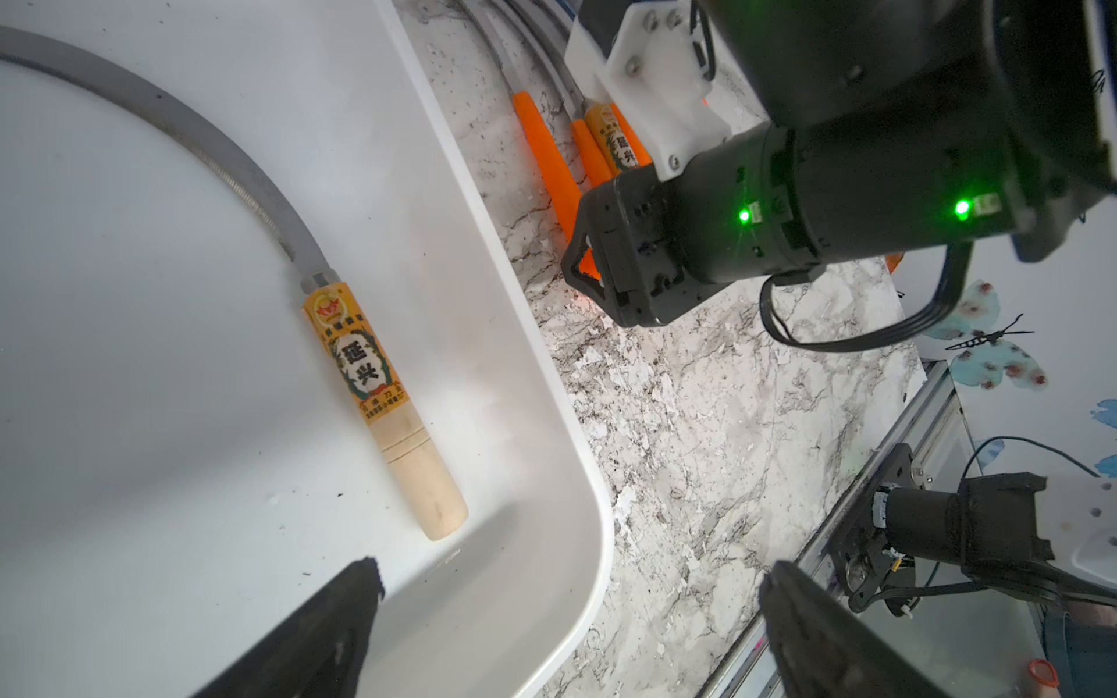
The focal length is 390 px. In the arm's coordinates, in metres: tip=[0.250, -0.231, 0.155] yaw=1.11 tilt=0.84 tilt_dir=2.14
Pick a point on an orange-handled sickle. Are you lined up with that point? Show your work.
Orange-handled sickle: at (560, 182)
Spot straight below the gripper: (446, 510)
Offset right in the picture ≈ 0.068 m
Offset up in the picture ≈ 0.199 m
Picture right, in the arm's axes = (cos(yaw), sin(yaw)) = (cos(1.11), sin(1.11)) = (0.445, 0.896)
Picture up, in the arm's axes = (-sin(yaw), cos(yaw)) = (-0.896, 0.445)
Move = offset right * picture right + offset up * picture up = 0.068 * (0.445, 0.896) + 0.199 * (-0.896, 0.445) = (-0.148, 0.149) m
New position = tip + move = (0.250, -0.231) + (-0.148, 0.149) = (0.102, -0.082) m
Distance to move = sqrt((-0.148)^2 + 0.149^2) = 0.210 m
Lined up (within 0.02 m)? 0.210 >= 0.02, so no
